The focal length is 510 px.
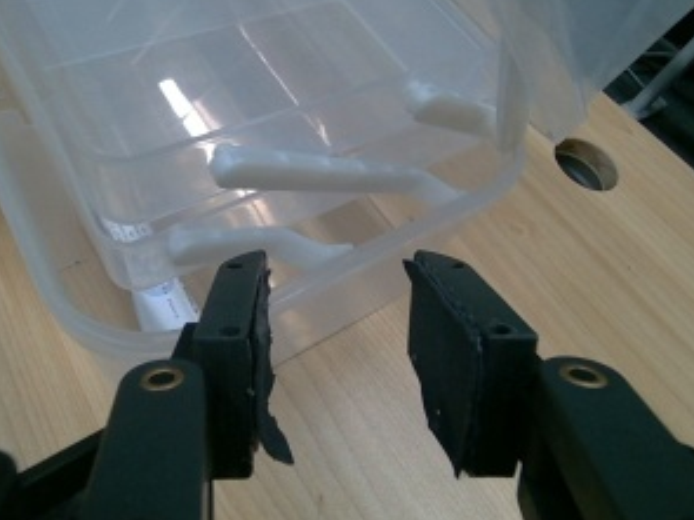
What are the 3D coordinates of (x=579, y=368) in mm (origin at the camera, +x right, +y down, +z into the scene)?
(32, 15, 74)

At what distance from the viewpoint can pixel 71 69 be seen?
293mm

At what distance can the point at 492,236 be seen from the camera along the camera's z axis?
322 millimetres

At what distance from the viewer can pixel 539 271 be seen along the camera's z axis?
0.317 m

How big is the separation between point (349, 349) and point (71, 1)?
0.954 ft

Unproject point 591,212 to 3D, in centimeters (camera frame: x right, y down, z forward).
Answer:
(16.2, -3.1, 35.7)

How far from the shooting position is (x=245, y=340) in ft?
0.244

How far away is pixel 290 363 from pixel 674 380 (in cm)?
21.7

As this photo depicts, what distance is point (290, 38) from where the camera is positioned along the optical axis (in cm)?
35.4

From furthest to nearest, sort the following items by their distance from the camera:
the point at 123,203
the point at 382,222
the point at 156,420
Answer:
the point at 382,222
the point at 123,203
the point at 156,420

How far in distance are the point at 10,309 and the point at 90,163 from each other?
90 millimetres

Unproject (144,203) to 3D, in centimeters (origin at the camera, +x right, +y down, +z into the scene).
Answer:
(-10.9, -3.0, 26.5)

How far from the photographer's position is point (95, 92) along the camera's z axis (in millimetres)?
290

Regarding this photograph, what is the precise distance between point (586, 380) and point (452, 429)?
2.2 cm

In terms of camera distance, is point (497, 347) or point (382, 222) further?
point (382, 222)

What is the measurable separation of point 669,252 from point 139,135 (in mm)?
345

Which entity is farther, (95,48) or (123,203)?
(95,48)

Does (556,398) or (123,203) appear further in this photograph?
(123,203)

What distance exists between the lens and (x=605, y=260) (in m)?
0.338

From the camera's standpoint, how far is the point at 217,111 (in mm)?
308

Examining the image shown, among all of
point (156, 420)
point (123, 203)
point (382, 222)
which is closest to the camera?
point (156, 420)

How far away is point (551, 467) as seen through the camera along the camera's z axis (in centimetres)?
7.2

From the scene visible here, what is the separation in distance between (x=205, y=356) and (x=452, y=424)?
0.133ft
